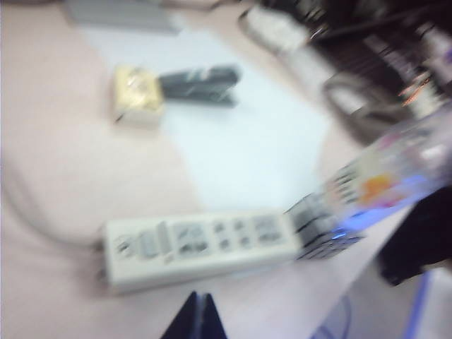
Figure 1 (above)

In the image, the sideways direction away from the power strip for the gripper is right.
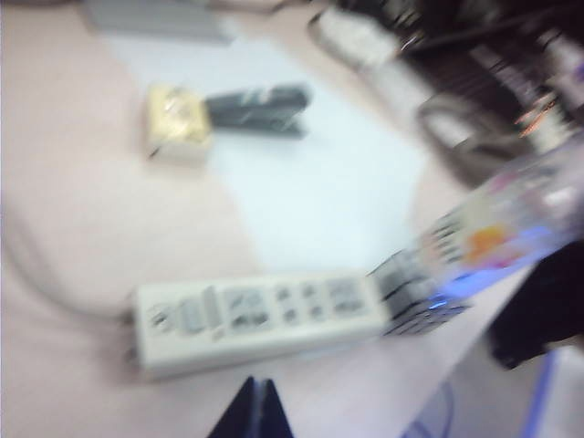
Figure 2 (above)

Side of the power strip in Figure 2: left.
